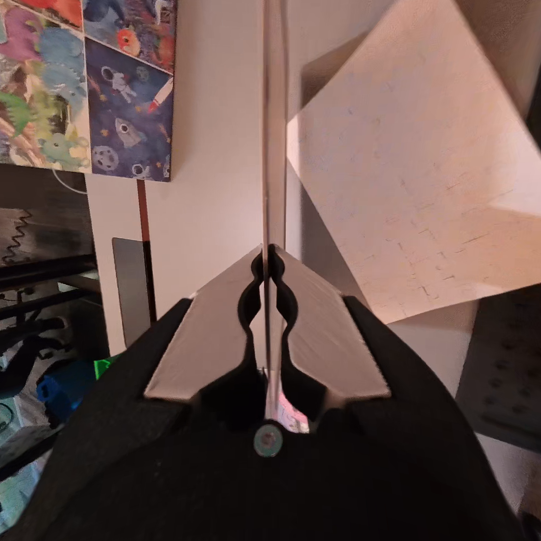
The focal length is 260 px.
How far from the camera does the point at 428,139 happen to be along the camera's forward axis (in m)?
0.247

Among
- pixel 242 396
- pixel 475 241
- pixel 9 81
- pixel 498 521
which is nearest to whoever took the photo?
pixel 498 521

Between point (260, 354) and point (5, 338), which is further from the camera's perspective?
point (5, 338)

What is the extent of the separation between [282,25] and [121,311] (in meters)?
0.578

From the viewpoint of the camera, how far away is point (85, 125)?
1.071 feet

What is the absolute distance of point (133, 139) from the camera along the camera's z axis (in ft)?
1.215

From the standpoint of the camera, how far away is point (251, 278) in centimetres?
10.5

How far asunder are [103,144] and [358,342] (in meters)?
0.409

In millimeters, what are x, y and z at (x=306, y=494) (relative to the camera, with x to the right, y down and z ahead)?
(6, 38, 44)

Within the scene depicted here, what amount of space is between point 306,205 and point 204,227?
6.78 inches

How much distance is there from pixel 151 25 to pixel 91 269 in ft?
5.567

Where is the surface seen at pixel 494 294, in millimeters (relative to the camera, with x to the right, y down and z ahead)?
(216, 23, 247)

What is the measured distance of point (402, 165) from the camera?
26.4cm

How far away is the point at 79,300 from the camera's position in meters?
1.973

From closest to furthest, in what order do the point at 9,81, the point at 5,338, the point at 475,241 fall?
the point at 475,241
the point at 9,81
the point at 5,338

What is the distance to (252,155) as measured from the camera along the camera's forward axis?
1.153ft

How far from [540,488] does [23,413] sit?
4.559 m

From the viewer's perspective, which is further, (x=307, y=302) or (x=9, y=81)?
(x=9, y=81)

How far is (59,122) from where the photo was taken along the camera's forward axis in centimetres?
30.8

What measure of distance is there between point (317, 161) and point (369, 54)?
108mm

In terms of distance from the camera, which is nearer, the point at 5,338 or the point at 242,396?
the point at 242,396

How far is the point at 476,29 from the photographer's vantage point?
22.7 centimetres

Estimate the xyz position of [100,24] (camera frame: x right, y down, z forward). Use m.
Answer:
(-0.197, -0.287, 0.307)
